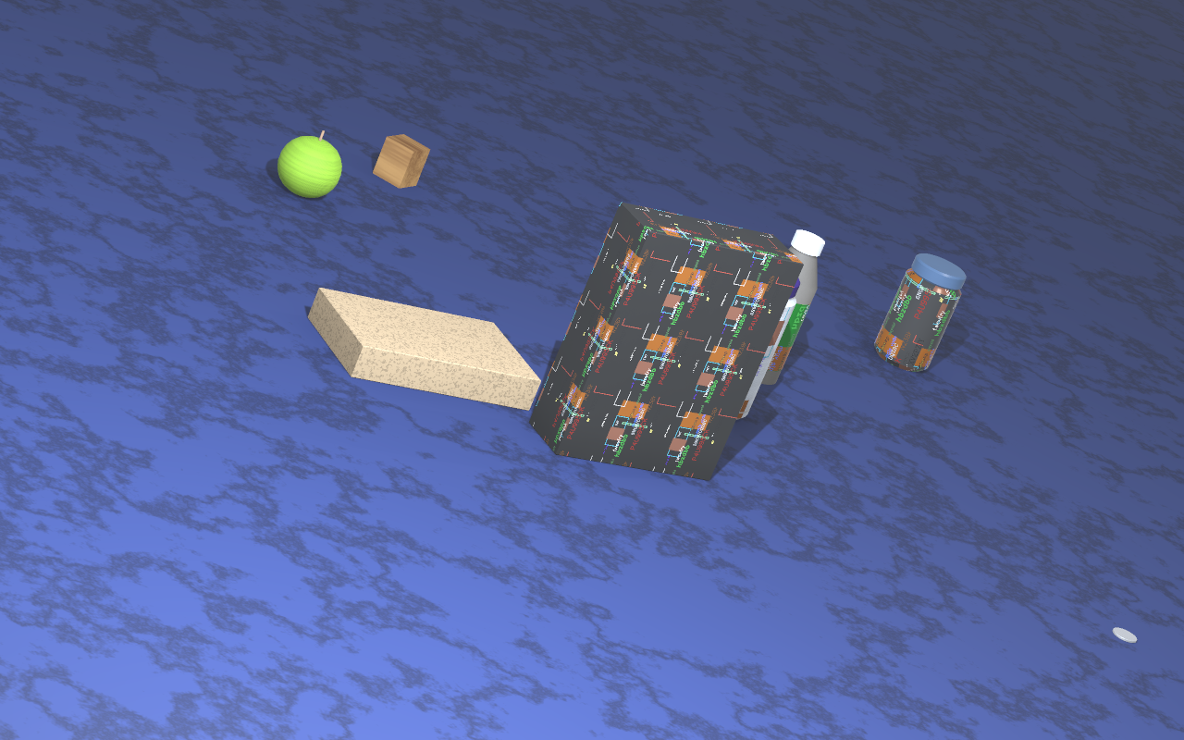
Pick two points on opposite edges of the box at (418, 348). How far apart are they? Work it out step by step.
True span ≈ 19.4 cm
Edge pixels: (316, 328), (533, 372)
Span in pixels = √((533 - 316)² + (372 - 328)²) = 221 px
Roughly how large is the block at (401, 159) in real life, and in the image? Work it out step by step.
True span ≈ 4.9 cm
Edge pixels: (392, 183), (410, 138)
Span in pixels = √((410 - 392)² + (183 - 138)²) = 48 px
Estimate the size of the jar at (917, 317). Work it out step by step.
True span ≈ 11.8 cm
Edge pixels: (896, 365), (944, 259)
Span in pixels = √((944 - 896)² + (365 - 259)²) = 116 px
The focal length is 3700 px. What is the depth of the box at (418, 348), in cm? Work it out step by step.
Distance from the camera = focal length × true span / span in pixels = 3700 × 19.4 / 221 = 324.8 cm
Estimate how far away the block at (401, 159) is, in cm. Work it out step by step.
Distance from the camera = focal length × true span / span in pixels = 3700 × 4.9 / 48 = 377.7 cm
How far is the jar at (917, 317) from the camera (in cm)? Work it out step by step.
Distance from the camera = focal length × true span / span in pixels = 3700 × 11.8 / 116 = 376.4 cm
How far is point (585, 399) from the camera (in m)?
3.15
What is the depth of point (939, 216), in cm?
434.9
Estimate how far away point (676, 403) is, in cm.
319.8
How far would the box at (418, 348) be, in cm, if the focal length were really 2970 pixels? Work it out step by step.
Distance from the camera = focal length × true span / span in pixels = 2970 × 19.4 / 221 = 260.7 cm
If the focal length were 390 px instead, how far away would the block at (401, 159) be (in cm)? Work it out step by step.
Distance from the camera = focal length × true span / span in pixels = 390 × 4.9 / 48 = 39.8 cm
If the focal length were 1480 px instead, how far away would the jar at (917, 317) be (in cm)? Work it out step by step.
Distance from the camera = focal length × true span / span in pixels = 1480 × 11.8 / 116 = 150.6 cm
